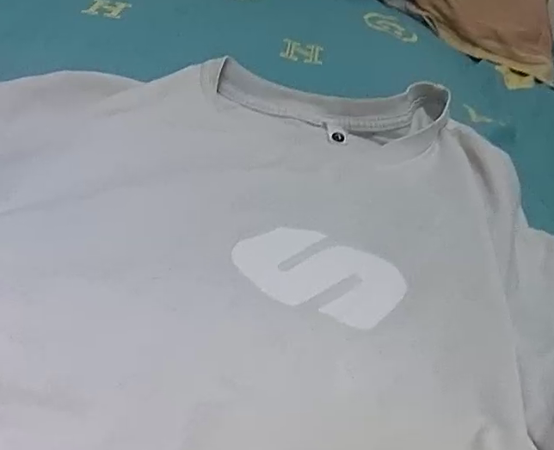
teal bed sheet position in the image:
column 354, row 42
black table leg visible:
no
distance from camera to the pale grey T-shirt at column 123, row 300 (m):
0.310
point column 80, row 85 distance from point column 138, row 134 (m):
0.068
